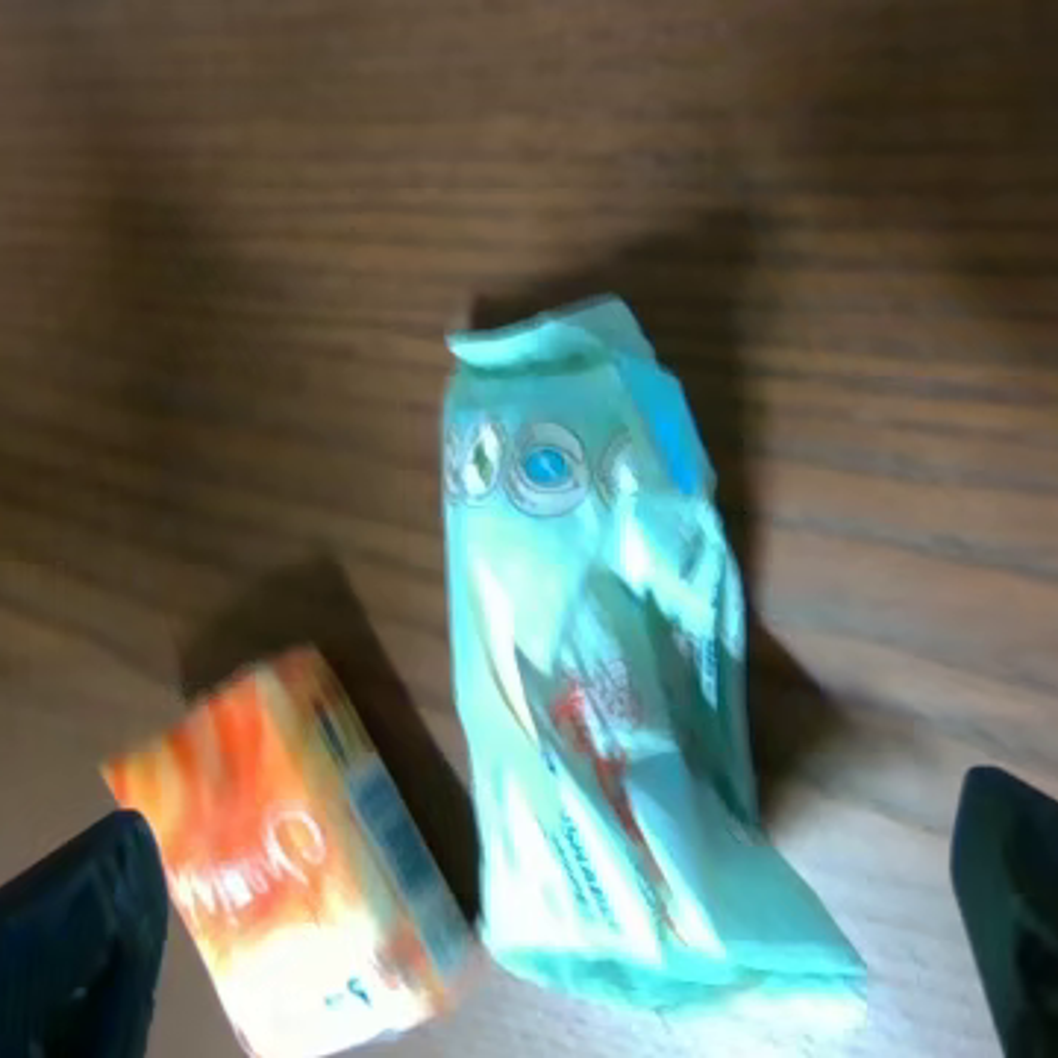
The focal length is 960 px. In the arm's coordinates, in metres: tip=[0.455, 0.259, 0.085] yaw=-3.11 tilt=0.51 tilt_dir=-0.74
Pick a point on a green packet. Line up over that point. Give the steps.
Green packet: at (650, 912)
Where the gripper would land: (668, 721)
Offset right in the image ≈ -0.001 m
Offset up in the image ≈ -0.028 m
Image right, in the arm's axes = (cos(yaw), sin(yaw)) = (cos(-3.11), sin(-3.11)) = (-1.000, -0.032)
Image up, in the arm's axes = (-sin(yaw), cos(yaw)) = (0.032, -1.000)
Move = offset right × image right + offset up × image up = -0.001 × (-1.000, -0.032) + (-0.028) × (0.032, -1.000) = (0.000, 0.028) m
Target = tip + move = (0.455, 0.259) + (0.000, 0.028) = (0.455, 0.287) m
Length of the move = √(0.000² + 0.028²) = 0.028 m
Lined up before the move (within 0.02 m)? 0.028 ≥ 0.02, so no
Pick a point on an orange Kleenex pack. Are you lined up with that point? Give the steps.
Orange Kleenex pack: at (312, 900)
Where the gripper would land: (668, 721)
Offset right in the image ≈ -0.068 m
Offset up in the image ≈ -0.044 m
Image right, in the arm's axes = (cos(yaw), sin(yaw)) = (cos(-3.11), sin(-3.11)) = (-1.000, -0.032)
Image up, in the arm's axes = (-sin(yaw), cos(yaw)) = (0.032, -1.000)
Move = offset right × image right + offset up × image up = -0.068 × (-1.000, -0.032) + (-0.044) × (0.032, -1.000) = (0.067, 0.046) m
Target = tip + move = (0.455, 0.259) + (0.067, 0.046) = (0.522, 0.305) m
Length of the move = √(0.067² + 0.046²) = 0.081 m
Lined up (within 0.02 m)? 0.081 ≥ 0.02, so no
